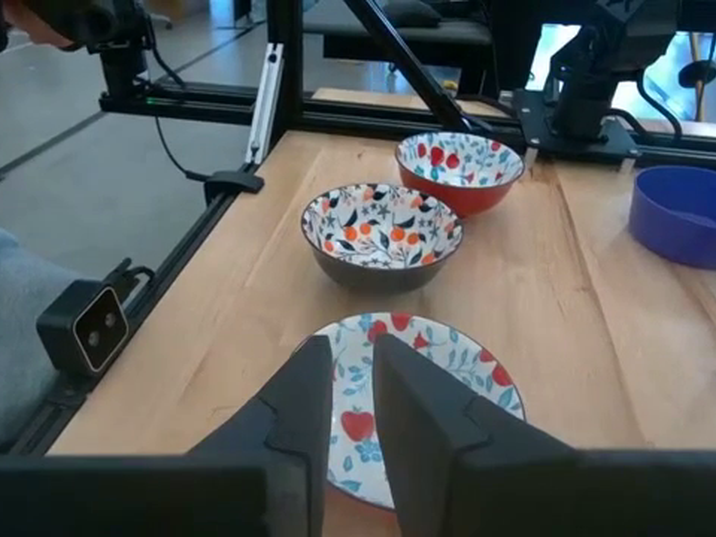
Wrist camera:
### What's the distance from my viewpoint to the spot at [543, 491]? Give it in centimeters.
4.6 cm.

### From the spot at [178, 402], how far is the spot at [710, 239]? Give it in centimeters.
43.1 cm.

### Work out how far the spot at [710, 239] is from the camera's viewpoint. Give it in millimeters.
419 mm.

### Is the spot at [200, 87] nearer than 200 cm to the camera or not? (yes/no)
Yes.

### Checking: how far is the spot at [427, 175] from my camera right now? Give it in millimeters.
508 mm.

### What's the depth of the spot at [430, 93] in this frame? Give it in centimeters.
59.4 cm.

